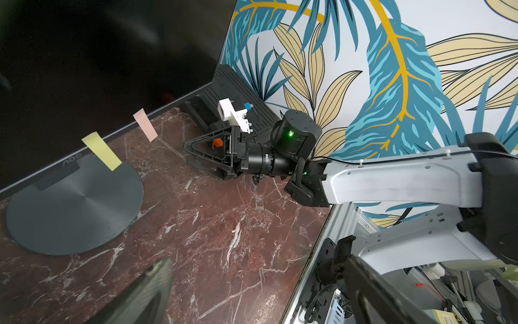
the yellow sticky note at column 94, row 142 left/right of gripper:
left
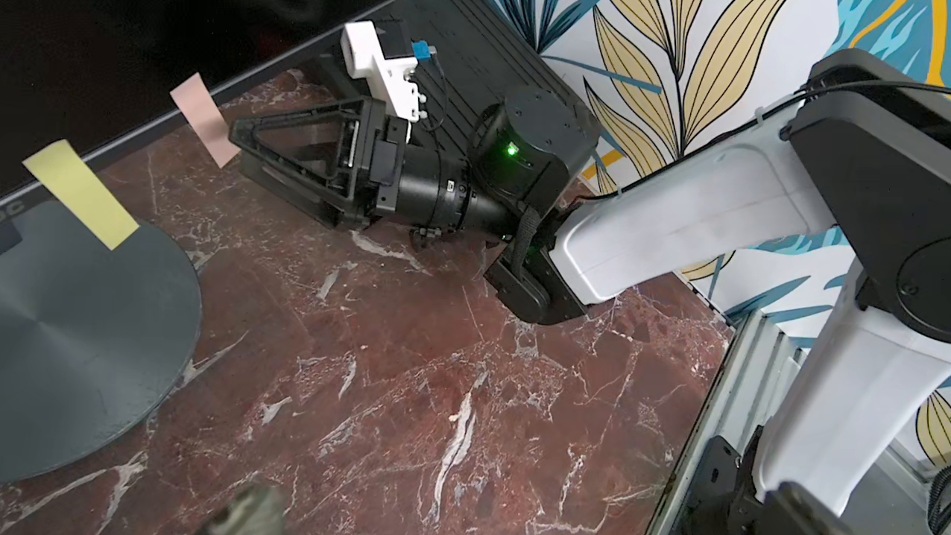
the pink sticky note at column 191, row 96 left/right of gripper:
left
